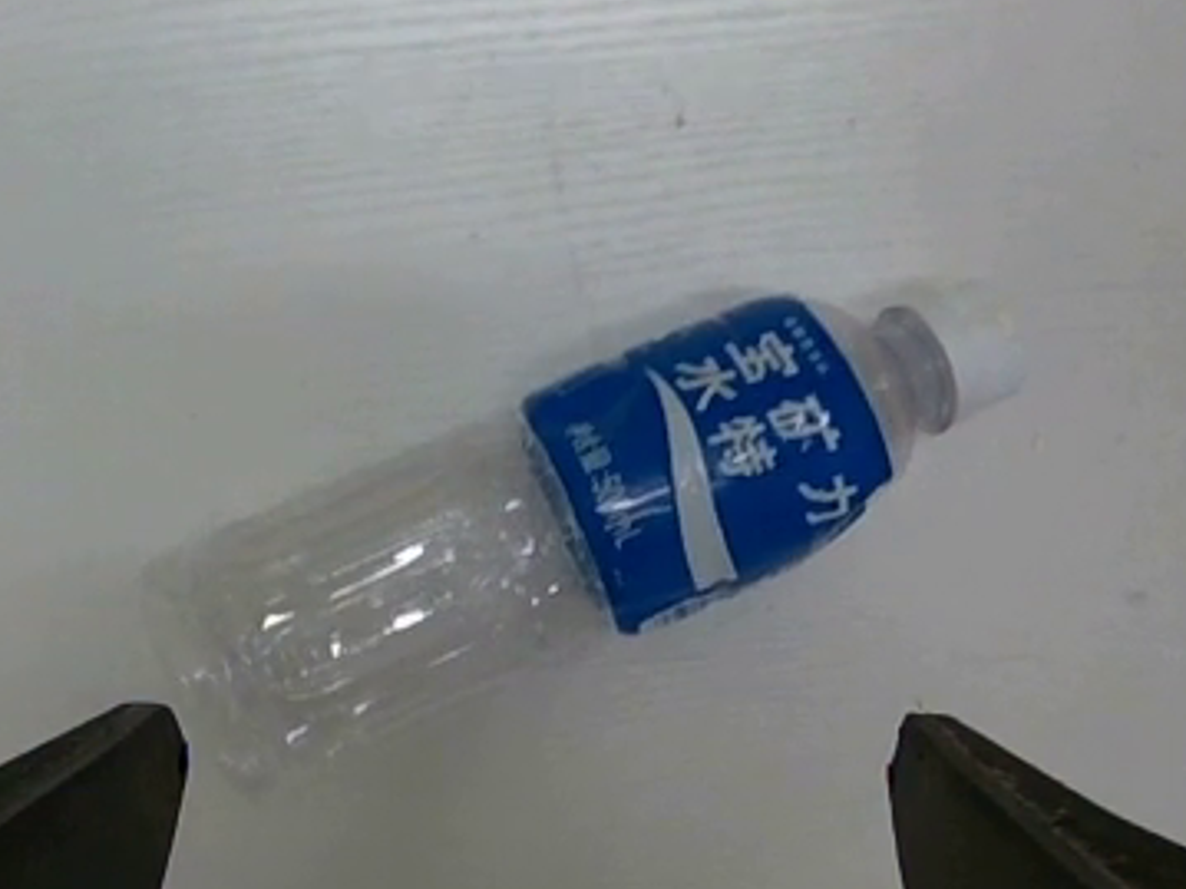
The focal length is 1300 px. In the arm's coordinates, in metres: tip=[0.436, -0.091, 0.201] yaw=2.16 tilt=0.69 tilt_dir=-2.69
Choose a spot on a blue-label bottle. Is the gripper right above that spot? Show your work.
Blue-label bottle: at (602, 533)
Where the gripper would land: (479, 514)
Error right in the image ≈ 0.024 m
Error up in the image ≈ 0.005 m
Image right, in the arm's axes = (cos(yaw), sin(yaw)) = (cos(2.16), sin(2.16)) = (-0.556, 0.831)
Image up, in the arm's axes = (-sin(yaw), cos(yaw)) = (-0.831, -0.556)
Move = error right × image right + error up × image up = 0.024 × (-0.556, 0.831) + 0.005 × (-0.831, -0.556) = (-0.017, 0.017) m
Target = tip + move = (0.436, -0.091) + (-0.017, 0.017) = (0.419, -0.074) m
Length of the move = √((-0.017)² + 0.017²) = 0.024 m
Lined up (within 0.02 m)? 0.024 ≥ 0.02, so no
